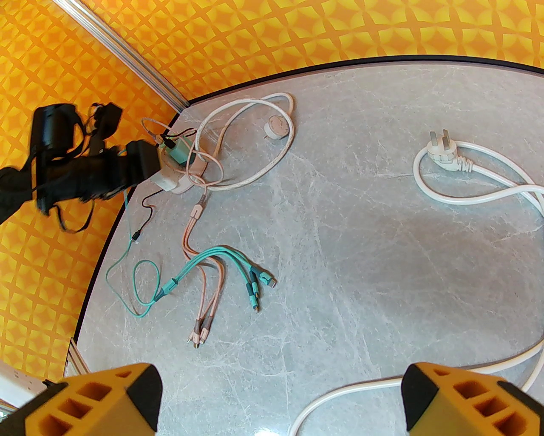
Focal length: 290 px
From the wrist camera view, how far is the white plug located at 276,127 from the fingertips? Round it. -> 38 cm
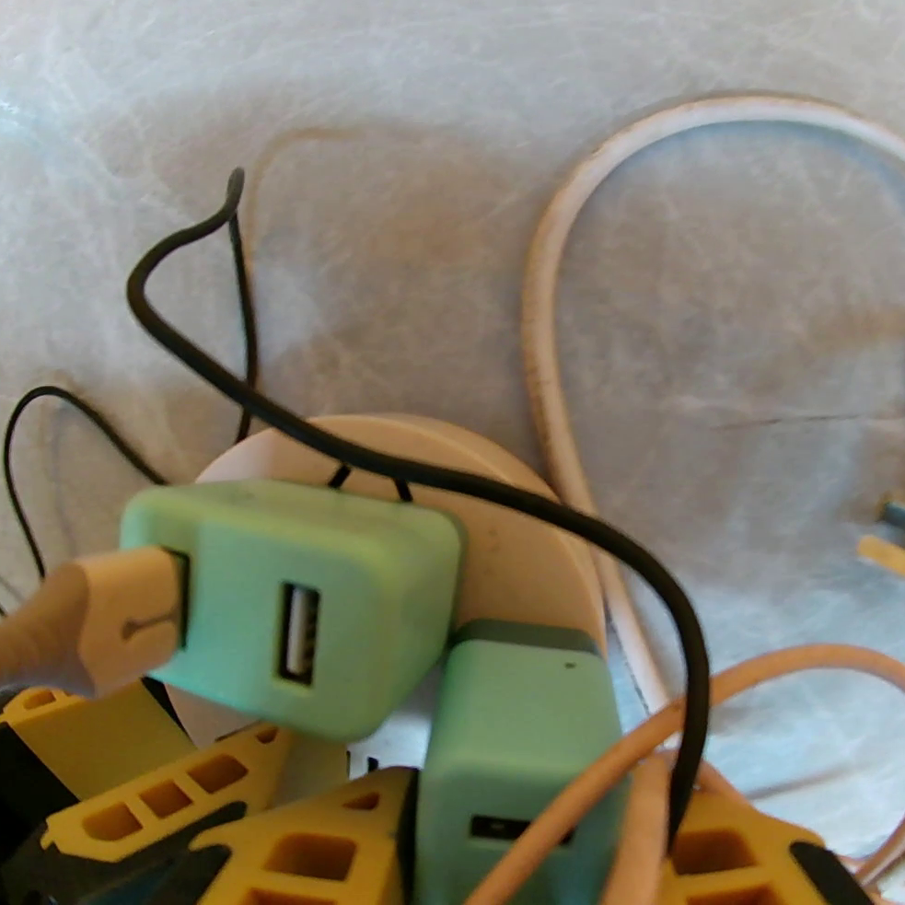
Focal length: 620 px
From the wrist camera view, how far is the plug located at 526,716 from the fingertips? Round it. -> 2 cm
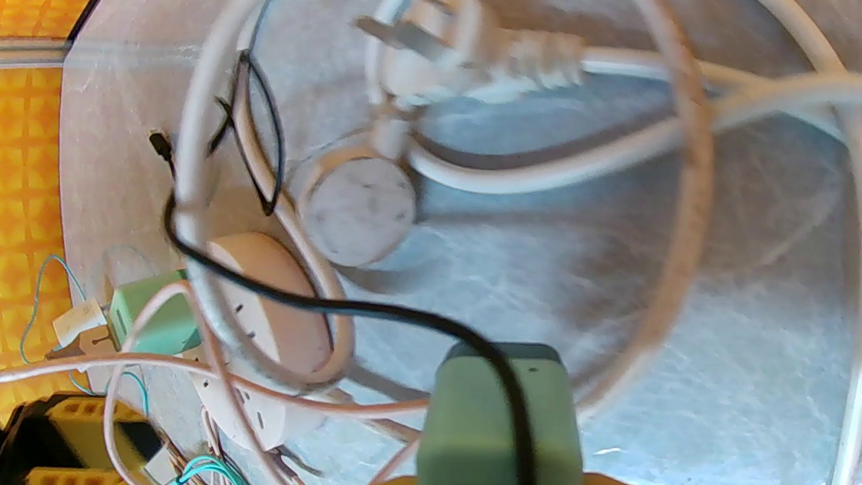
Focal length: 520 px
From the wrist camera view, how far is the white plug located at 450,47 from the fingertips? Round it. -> 10 cm
